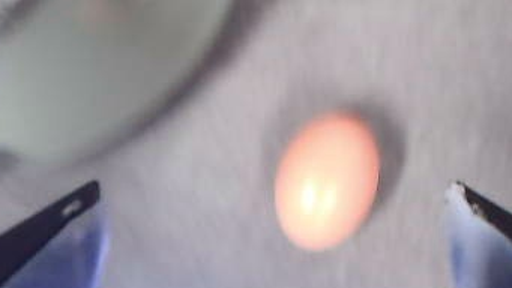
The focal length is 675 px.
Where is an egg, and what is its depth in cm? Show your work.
Location: (326, 180)
Opposite edges: (327, 113), (327, 248)
Size in pixels = 248 − 113 = 135 px
Physical size ≈ 5.9 cm
Distance from the camera = focal length × physical size / size in pixels = 675 × 5.9 / 135 = 29.5 cm
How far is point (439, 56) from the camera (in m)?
0.316
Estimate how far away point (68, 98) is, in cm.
27.9
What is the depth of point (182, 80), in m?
0.327
